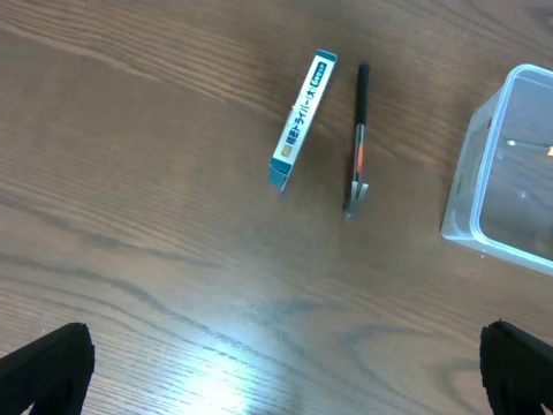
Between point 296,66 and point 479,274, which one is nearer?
point 479,274

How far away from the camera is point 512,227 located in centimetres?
42.3

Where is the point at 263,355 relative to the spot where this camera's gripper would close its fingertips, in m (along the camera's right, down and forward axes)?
(-0.018, 0.126, 0.310)

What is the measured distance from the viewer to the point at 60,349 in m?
0.08

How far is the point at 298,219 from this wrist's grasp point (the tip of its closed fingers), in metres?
0.33

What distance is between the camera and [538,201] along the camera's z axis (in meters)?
0.43

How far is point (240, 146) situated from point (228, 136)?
0.02 meters

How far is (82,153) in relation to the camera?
439mm

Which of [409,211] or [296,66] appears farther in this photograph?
[296,66]

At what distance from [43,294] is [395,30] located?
1.687 ft

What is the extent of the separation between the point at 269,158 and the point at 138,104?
16.6 centimetres

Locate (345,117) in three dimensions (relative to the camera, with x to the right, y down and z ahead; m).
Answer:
(0.083, -0.108, 0.445)

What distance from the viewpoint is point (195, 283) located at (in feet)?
1.37

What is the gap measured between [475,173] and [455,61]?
178 mm

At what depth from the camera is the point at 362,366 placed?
1.321 feet

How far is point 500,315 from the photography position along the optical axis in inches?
16.11

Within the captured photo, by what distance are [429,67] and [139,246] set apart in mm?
406

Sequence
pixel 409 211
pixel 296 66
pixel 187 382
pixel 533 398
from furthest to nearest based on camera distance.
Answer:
pixel 296 66 → pixel 409 211 → pixel 187 382 → pixel 533 398

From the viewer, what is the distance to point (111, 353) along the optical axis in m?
0.41

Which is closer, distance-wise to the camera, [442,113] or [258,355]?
[258,355]

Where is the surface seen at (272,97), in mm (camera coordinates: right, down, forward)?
(-4, -131, 449)

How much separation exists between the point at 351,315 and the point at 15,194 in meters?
0.40

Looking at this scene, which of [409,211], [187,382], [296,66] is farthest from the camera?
[296,66]

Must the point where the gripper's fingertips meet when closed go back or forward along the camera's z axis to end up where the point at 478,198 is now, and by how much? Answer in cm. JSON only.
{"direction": "forward", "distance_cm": 24.9}

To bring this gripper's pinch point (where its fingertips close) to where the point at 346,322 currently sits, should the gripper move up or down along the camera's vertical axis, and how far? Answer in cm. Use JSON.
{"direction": "down", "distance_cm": 9.3}

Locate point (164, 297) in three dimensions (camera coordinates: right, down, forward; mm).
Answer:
(-122, 99, 415)

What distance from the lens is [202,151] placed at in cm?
43.9
